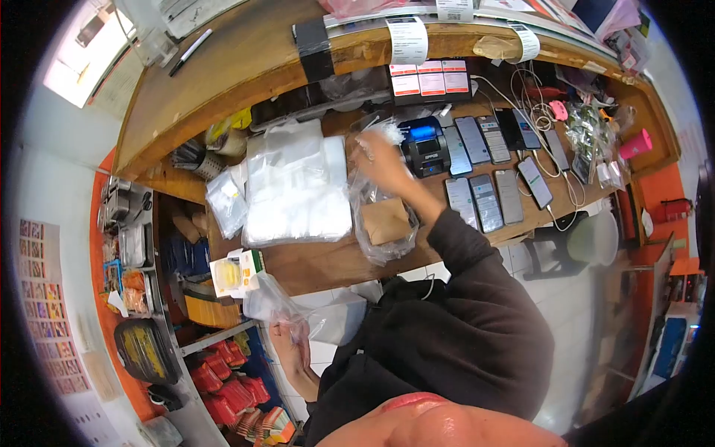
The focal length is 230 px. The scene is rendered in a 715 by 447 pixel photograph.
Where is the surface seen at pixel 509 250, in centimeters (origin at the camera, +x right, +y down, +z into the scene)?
(97.0, 21.5, 129.0)

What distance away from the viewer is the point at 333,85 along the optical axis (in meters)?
0.608

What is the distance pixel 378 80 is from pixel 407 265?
58.1 centimetres

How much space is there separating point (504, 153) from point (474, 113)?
0.547 ft

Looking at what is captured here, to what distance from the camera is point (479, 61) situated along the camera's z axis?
0.663 meters

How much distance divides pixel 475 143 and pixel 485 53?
1.171 feet

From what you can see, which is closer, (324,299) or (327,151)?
(324,299)

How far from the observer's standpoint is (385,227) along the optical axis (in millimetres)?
539

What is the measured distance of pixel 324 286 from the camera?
2.012 ft

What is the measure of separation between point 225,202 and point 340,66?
554 millimetres

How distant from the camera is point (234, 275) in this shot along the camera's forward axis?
53.6cm

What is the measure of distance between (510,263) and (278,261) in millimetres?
1366

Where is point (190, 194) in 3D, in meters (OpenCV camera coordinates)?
(-0.595, -0.080, 0.621)

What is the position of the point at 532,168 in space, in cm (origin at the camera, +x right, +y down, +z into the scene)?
(55.1, -16.2, 58.7)

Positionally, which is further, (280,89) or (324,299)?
(324,299)

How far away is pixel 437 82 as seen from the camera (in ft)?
1.814

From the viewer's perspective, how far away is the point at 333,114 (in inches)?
26.90

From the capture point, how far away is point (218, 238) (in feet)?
2.160

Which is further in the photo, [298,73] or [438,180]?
[438,180]

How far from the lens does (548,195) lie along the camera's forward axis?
565 mm

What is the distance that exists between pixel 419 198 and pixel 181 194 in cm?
72.8
